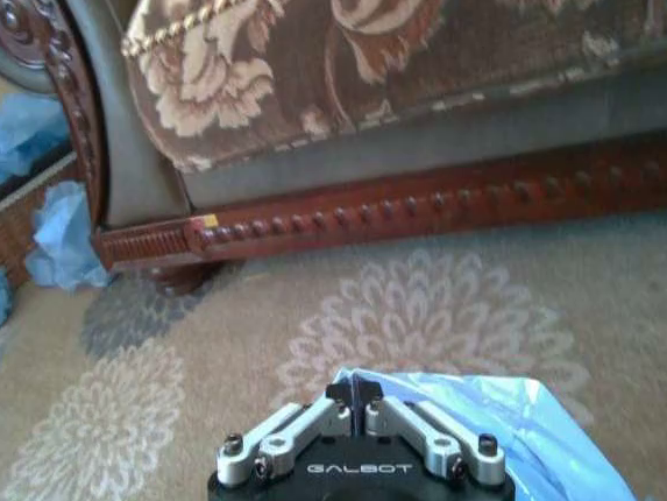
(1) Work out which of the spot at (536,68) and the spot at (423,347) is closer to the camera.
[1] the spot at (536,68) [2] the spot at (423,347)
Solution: 1
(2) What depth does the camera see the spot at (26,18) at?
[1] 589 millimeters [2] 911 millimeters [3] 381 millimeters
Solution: 1
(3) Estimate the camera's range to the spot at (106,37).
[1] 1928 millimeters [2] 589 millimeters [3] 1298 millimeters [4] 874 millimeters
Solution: 2
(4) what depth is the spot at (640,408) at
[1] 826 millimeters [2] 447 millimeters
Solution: 2
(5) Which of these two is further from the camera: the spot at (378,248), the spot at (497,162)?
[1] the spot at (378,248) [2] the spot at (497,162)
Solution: 1
